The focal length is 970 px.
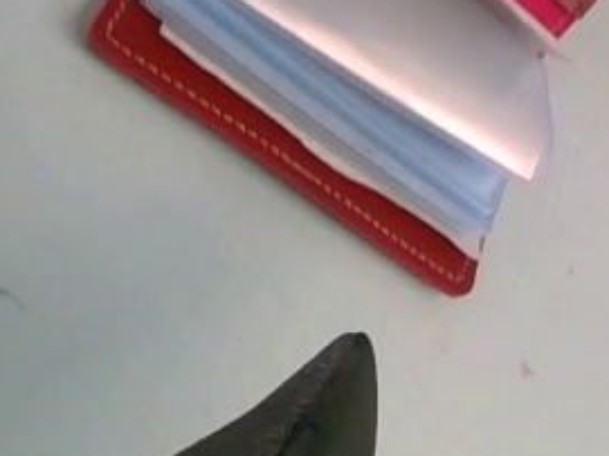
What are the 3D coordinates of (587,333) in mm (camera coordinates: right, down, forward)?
(81, 30, 266)

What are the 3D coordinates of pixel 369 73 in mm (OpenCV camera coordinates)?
(16, -36, 224)

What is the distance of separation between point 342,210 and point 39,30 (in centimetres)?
7.2

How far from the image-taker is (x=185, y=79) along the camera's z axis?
21.0 centimetres

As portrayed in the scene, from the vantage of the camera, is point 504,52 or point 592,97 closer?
point 504,52

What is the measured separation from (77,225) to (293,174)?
4.8cm

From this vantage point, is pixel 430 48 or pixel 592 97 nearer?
pixel 430 48

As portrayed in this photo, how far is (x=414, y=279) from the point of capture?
0.238 meters

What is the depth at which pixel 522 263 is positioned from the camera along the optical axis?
259mm

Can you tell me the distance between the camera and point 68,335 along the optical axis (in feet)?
0.623

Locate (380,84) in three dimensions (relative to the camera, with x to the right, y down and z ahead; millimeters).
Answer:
(18, -33, 223)

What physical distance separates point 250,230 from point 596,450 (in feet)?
0.385

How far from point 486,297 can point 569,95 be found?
79 mm

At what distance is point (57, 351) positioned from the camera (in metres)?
0.188

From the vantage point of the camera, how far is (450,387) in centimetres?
23.4

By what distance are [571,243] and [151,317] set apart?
12.9 cm

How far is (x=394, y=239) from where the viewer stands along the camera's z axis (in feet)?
0.752

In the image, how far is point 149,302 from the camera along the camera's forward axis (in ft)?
0.654

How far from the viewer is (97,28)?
0.671 ft

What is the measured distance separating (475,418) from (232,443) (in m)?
0.143
